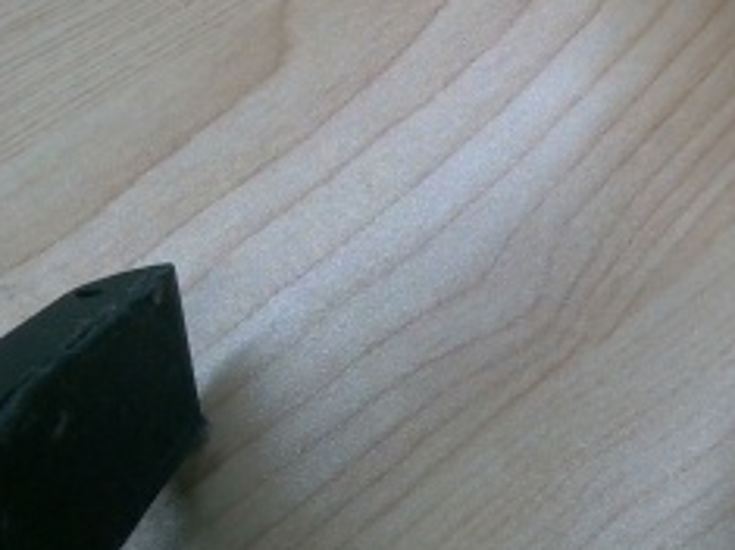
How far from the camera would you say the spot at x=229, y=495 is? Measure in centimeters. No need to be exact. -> ~10 cm
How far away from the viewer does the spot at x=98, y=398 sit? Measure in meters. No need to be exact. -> ~0.07 m
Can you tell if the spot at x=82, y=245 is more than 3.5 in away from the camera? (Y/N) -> Y
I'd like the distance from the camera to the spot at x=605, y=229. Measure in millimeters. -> ~104 mm
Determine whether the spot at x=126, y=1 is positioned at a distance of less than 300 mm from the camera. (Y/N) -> Y
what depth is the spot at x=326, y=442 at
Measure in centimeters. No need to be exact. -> ~10 cm
